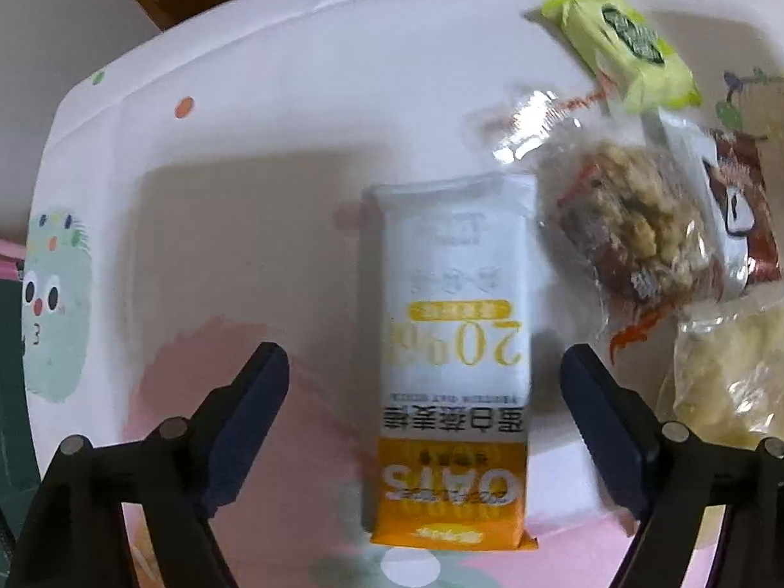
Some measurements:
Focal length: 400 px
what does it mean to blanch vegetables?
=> boil briefly, then chill in ice water
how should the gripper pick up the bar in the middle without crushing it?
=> gently, by its long sides
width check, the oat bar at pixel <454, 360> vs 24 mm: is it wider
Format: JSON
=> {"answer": true}
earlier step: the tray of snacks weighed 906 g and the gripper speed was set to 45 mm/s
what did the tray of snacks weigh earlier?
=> 906 g
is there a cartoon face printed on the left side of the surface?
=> yes, there's a cartoon face on the left.
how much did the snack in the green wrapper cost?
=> i can't tell its price from the photo.
